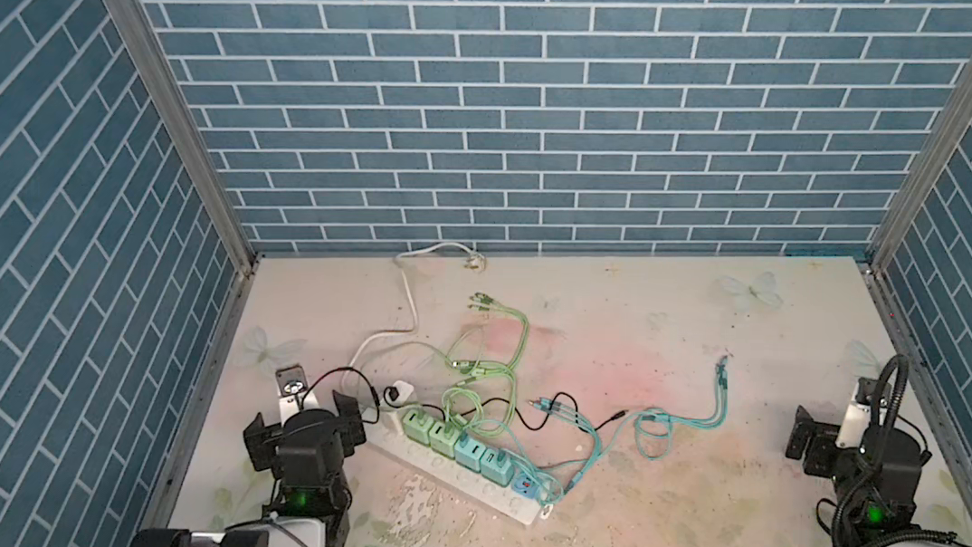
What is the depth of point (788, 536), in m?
0.909
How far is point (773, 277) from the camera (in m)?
1.222
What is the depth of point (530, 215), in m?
1.215
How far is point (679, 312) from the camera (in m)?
1.168
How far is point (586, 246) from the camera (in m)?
1.282
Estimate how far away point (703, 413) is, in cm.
102.9
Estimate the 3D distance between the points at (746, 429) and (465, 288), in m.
0.530
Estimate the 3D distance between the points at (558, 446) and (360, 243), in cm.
56.7
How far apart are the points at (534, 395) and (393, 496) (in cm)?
25.9
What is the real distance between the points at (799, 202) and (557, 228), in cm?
43.6
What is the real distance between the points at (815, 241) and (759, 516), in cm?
58.7
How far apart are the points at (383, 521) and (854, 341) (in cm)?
80.6
